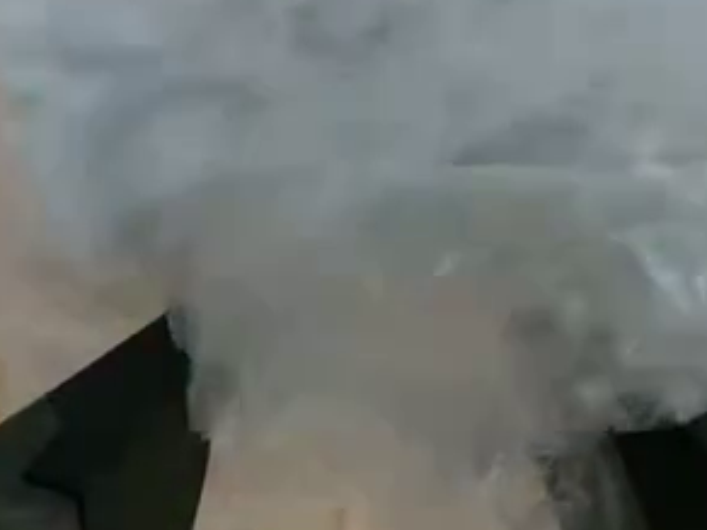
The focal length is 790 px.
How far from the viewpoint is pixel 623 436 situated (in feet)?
0.27

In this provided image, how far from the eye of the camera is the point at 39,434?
66 millimetres

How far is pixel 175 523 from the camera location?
0.277 feet

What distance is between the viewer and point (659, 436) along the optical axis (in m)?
0.07

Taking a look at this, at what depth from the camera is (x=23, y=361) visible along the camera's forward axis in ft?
0.48

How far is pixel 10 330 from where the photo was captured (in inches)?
5.77

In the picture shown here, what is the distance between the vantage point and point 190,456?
0.09 meters

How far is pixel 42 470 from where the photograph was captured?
2.39 inches

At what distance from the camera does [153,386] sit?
7.7 centimetres
